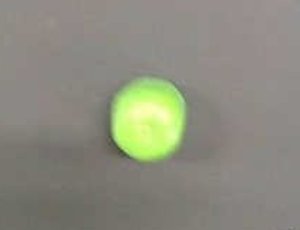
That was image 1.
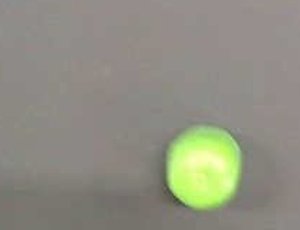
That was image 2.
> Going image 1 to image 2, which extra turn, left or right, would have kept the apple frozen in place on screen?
right
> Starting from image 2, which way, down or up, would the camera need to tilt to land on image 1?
down
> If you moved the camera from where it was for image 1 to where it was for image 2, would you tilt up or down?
up
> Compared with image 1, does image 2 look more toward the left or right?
left
